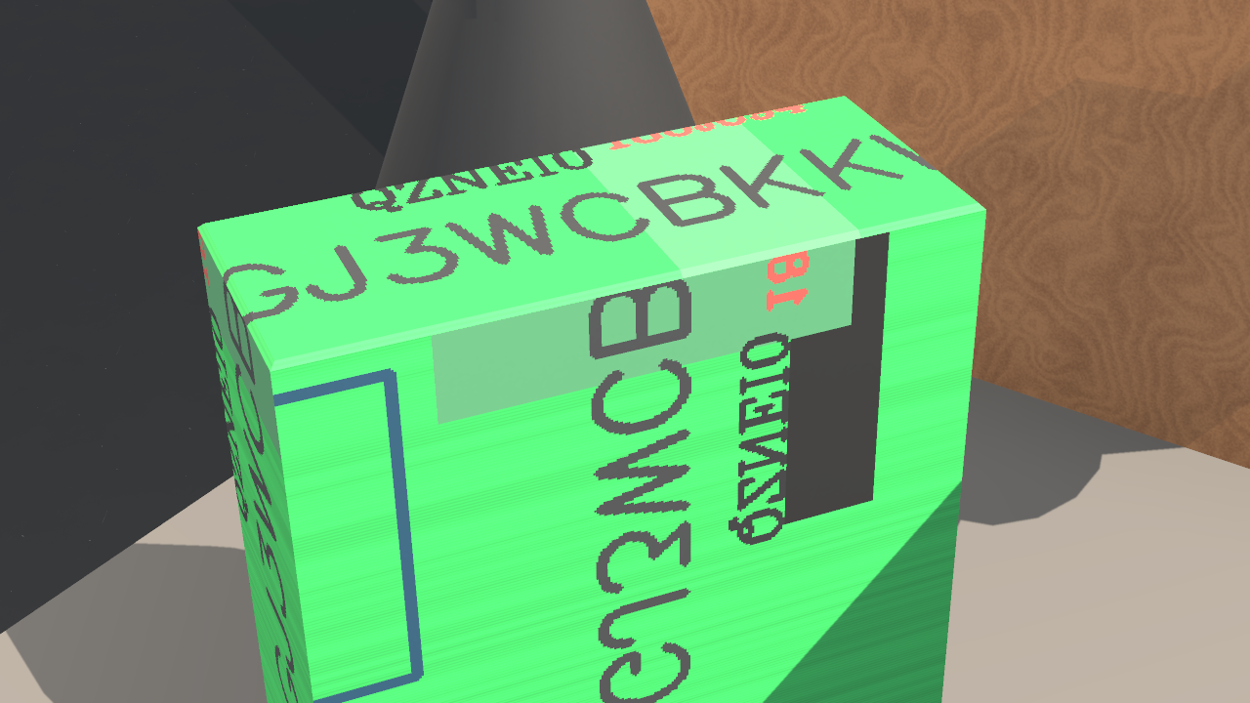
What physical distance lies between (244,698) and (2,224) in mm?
1833

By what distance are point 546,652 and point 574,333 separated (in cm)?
4.7

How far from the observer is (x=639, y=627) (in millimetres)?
259

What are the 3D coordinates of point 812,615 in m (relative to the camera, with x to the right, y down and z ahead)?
(0.026, 0.036, 0.271)

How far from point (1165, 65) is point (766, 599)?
250 mm

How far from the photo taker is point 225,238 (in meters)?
0.24

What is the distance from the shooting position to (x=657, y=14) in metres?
0.55

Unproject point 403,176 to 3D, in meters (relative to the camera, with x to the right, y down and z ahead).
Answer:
(-0.035, -0.028, 0.318)

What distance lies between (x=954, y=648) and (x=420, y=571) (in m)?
0.23

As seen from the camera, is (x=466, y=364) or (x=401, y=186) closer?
(x=466, y=364)

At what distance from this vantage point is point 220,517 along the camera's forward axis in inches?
19.37

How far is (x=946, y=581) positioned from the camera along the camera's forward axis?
0.28 m

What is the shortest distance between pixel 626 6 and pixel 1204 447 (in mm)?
261

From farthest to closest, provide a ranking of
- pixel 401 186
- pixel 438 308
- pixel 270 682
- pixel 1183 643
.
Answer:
pixel 1183 643, pixel 270 682, pixel 401 186, pixel 438 308

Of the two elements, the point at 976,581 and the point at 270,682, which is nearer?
the point at 270,682

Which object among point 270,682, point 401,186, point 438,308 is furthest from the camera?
point 270,682

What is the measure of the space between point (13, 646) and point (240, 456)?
0.22 meters

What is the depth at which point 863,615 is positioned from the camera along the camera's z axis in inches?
10.82

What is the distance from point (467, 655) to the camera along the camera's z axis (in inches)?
9.83

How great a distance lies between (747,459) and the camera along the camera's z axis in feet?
0.83

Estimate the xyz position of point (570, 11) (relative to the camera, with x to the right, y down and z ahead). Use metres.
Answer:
(-0.008, -0.052, 0.301)

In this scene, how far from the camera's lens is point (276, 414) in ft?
0.72

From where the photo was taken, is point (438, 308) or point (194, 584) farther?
point (194, 584)
